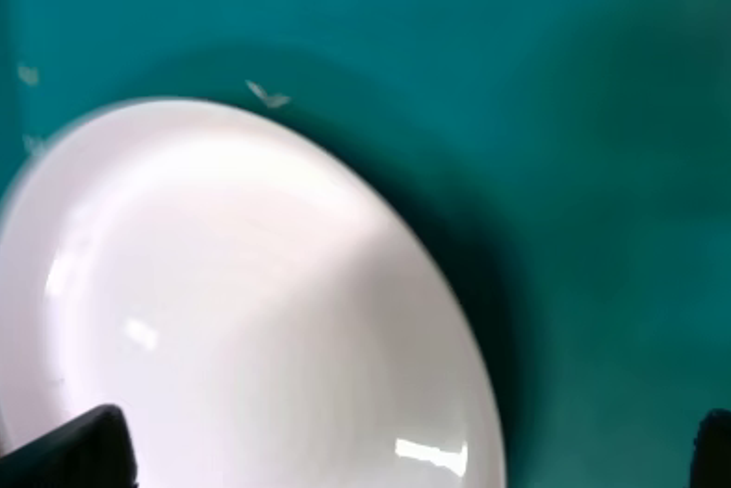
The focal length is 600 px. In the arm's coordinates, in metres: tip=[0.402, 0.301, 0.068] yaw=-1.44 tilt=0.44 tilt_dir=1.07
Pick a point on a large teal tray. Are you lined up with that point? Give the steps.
Large teal tray: at (657, 86)
Where the gripper would land: (502, 313)
Offset right in the picture ≈ 0.033 m
Offset up in the picture ≈ 0.057 m
Picture right, in the arm's axes = (cos(yaw), sin(yaw)) = (cos(-1.44), sin(-1.44)) = (0.130, -0.991)
Picture up, in the arm's axes = (-sin(yaw), cos(yaw)) = (0.991, 0.130)
Move = offset right · picture right + offset up · picture up = 0.033 · (0.130, -0.991) + 0.057 · (0.991, 0.130) = (0.061, -0.025) m
Target = tip + move = (0.402, 0.301) + (0.061, -0.025) = (0.463, 0.276) m
Length of the move = √(0.061² + (-0.025)²) = 0.066 m
Lined up (within 0.02 m)? 0.066 ≥ 0.02, so no
